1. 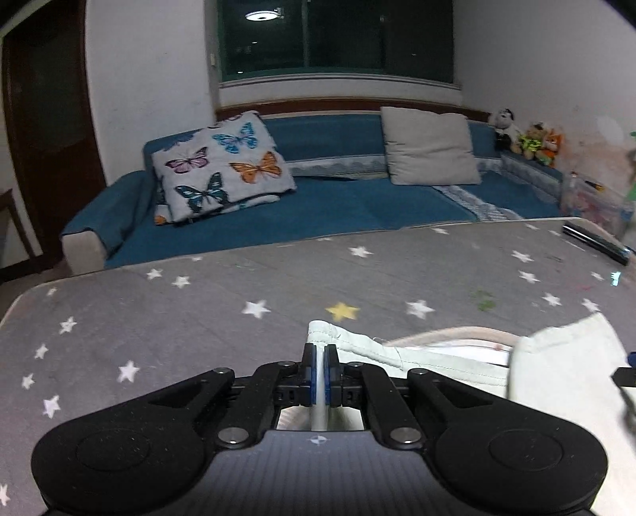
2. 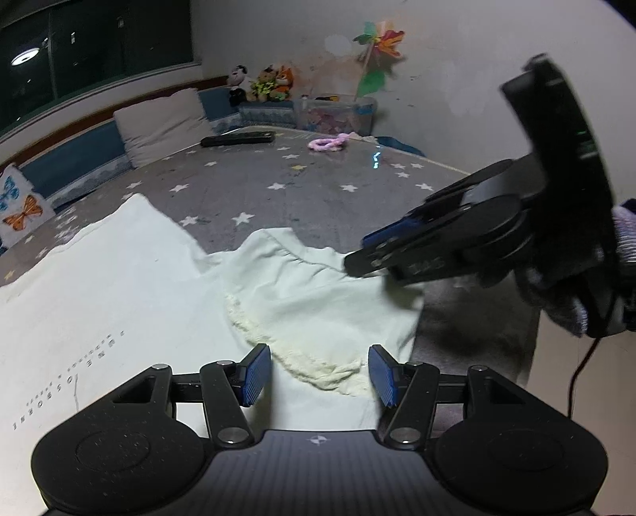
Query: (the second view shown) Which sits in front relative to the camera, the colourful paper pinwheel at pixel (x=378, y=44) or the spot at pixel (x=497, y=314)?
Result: spot at pixel (x=497, y=314)
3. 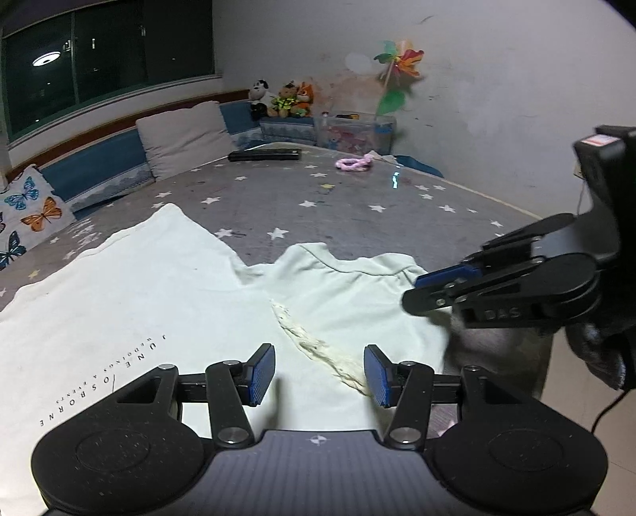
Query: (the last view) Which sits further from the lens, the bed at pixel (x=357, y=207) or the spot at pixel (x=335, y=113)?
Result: spot at pixel (x=335, y=113)
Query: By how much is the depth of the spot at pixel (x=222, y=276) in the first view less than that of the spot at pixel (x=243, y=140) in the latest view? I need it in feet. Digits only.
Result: 5.2
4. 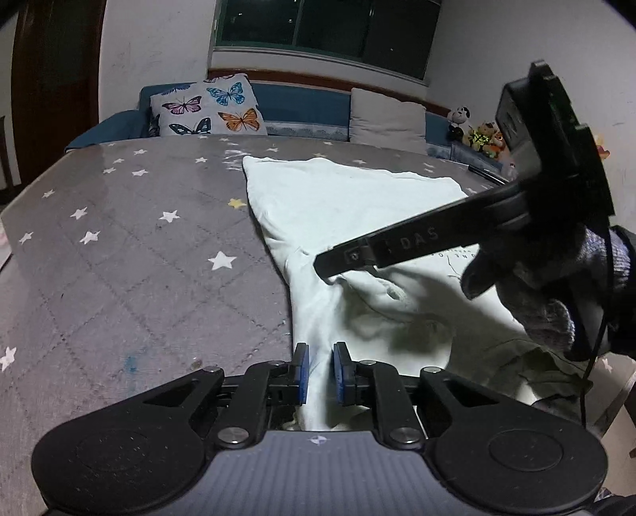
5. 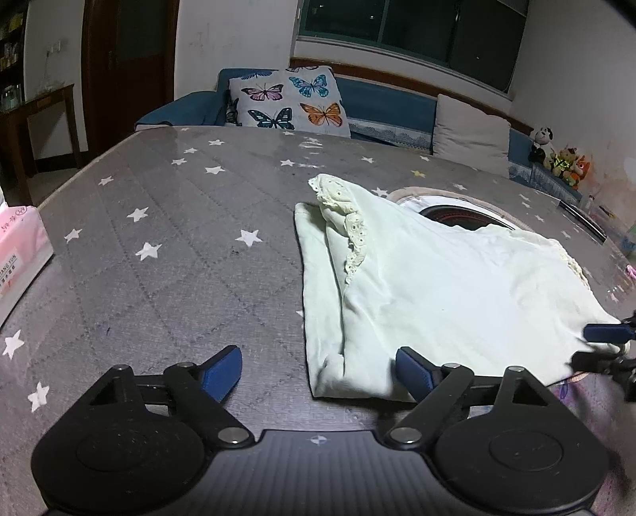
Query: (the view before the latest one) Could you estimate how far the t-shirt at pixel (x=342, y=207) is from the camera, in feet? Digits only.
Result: 1.2
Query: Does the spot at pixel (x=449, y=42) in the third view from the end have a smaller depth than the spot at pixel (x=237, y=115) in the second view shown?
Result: yes
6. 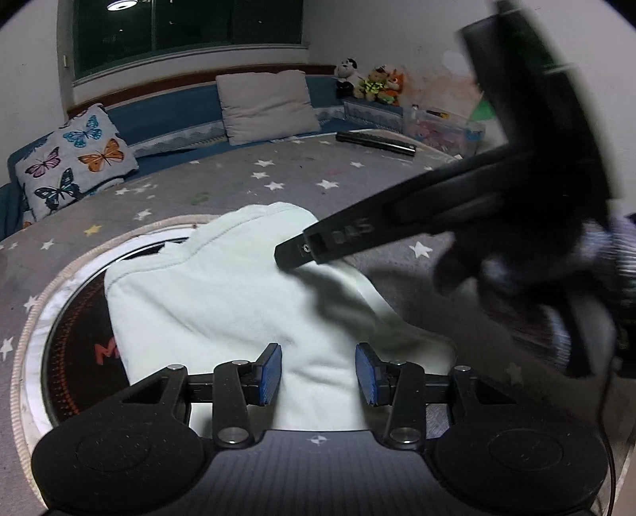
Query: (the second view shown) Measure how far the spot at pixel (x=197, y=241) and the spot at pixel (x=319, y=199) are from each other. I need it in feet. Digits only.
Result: 0.5
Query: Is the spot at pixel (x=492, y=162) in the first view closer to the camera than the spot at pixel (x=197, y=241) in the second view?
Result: no
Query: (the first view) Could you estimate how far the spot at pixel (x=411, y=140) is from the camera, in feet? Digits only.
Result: 4.8
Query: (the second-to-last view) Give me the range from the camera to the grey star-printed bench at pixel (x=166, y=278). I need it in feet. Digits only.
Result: 0.7
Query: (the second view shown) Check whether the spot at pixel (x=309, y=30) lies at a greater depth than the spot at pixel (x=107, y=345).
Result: yes
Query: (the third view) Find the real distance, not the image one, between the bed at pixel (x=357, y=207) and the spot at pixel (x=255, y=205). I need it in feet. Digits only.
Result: 0.5
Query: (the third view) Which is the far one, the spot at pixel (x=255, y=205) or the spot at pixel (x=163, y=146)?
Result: spot at pixel (x=163, y=146)
